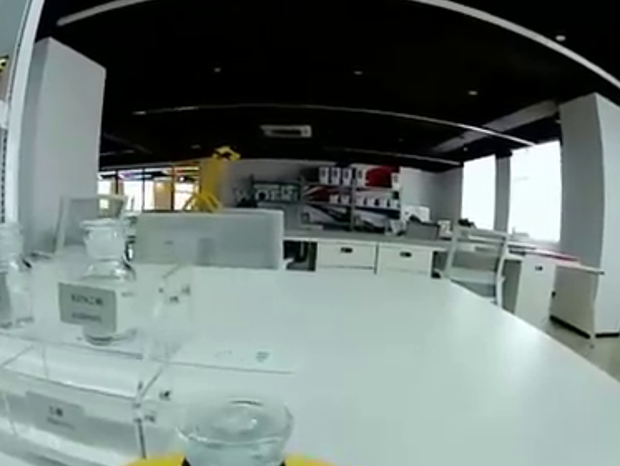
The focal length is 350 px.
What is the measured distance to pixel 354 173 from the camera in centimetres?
584.4

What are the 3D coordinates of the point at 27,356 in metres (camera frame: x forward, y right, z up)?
(0.182, -0.203, -0.085)

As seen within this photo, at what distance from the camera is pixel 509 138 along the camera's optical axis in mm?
4547

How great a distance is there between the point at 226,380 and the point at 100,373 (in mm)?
144

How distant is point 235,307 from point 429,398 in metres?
0.379

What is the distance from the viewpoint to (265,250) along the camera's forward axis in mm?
1043

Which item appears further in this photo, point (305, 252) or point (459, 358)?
point (305, 252)

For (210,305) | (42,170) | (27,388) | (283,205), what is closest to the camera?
(27,388)

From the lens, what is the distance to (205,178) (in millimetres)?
2415

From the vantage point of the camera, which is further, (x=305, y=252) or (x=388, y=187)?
(x=388, y=187)

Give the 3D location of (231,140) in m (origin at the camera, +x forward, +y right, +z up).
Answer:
(6.010, -1.325, 1.670)

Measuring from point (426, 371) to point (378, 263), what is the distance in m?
1.978

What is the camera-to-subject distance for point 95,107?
3.045 meters

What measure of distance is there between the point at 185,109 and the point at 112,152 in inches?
66.97

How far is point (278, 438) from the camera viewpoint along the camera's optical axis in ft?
0.302

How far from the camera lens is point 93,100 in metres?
2.993

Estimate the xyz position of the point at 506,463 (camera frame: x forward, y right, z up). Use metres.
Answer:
(0.195, 0.162, -0.161)

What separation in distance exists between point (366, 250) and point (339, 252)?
179 mm

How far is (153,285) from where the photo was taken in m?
0.223

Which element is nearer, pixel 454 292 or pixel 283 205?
pixel 454 292

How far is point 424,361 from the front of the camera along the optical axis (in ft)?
1.293

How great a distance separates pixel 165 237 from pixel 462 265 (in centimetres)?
201.8

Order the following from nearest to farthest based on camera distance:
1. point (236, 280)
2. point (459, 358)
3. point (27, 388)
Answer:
point (27, 388), point (459, 358), point (236, 280)
